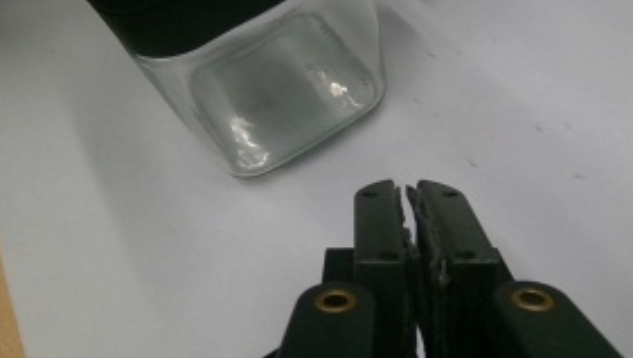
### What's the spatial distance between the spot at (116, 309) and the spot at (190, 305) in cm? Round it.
3

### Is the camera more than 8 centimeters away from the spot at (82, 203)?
yep

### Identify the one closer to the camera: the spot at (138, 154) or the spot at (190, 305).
spot at (190, 305)

